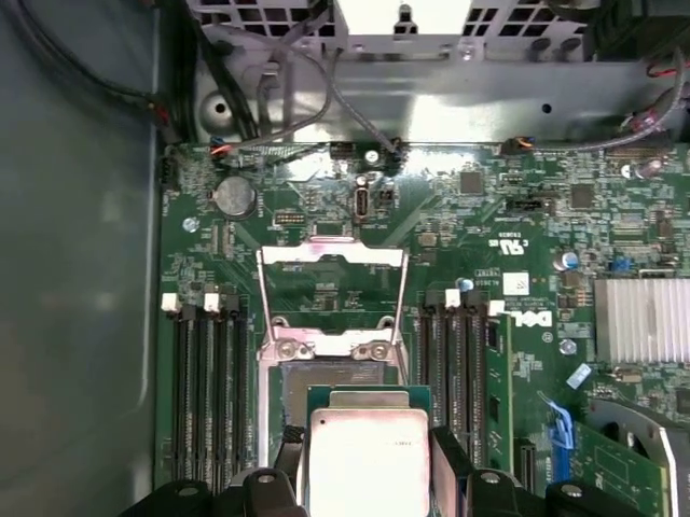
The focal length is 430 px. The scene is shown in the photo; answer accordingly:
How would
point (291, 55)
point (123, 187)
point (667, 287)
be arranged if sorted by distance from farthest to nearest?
point (291, 55), point (667, 287), point (123, 187)

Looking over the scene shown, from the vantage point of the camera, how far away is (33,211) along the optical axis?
13.6cm

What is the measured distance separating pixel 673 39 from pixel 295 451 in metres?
0.215

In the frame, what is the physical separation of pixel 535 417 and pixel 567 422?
18 mm

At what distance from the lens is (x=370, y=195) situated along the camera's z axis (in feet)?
0.732

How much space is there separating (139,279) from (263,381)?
0.079m

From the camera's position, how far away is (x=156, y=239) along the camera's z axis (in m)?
0.221

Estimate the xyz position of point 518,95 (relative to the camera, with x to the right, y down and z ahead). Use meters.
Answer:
(0.098, -0.096, 0.241)

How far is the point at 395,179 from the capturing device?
0.224 metres

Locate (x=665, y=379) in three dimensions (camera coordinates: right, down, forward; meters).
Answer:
(0.165, 0.060, 0.216)

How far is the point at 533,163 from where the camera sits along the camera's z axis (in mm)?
224

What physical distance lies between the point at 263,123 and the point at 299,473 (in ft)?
0.617

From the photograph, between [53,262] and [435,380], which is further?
[435,380]

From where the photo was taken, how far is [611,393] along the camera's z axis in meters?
0.216

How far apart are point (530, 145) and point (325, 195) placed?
0.103 meters

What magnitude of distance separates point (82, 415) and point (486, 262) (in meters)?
0.193

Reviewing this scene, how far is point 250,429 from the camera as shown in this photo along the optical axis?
0.215 metres

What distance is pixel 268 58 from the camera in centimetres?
24.3

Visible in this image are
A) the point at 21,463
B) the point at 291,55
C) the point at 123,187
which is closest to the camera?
the point at 21,463

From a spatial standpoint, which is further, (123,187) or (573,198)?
(573,198)

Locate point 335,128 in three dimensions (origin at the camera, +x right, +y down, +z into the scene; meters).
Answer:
(-0.005, -0.076, 0.239)

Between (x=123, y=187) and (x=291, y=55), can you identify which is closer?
(x=123, y=187)

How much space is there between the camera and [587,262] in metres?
0.220
